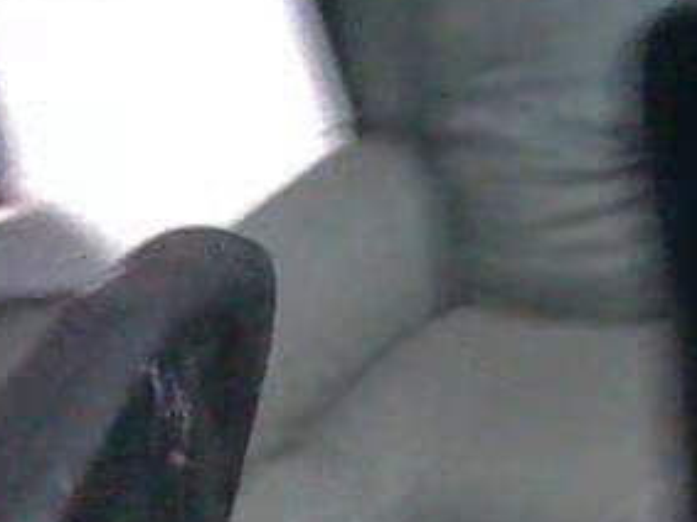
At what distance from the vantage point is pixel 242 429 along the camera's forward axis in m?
0.095

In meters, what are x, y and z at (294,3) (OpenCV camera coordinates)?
(-0.054, -0.270, 1.057)

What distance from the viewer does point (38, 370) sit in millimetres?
72

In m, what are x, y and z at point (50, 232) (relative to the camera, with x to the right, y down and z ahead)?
(-0.262, -0.027, 0.952)

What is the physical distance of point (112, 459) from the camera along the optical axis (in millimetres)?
67

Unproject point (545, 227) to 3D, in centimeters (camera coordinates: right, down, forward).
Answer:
(18.8, -3.2, 93.5)

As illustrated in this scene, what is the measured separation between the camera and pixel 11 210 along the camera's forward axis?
87.2 centimetres

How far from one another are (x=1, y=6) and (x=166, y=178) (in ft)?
0.638

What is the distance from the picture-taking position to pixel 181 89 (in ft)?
3.120

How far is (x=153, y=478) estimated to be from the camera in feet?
0.236

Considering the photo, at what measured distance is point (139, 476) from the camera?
7.0 centimetres

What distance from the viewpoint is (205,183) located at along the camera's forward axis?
964 millimetres

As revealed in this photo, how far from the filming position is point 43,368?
72 millimetres
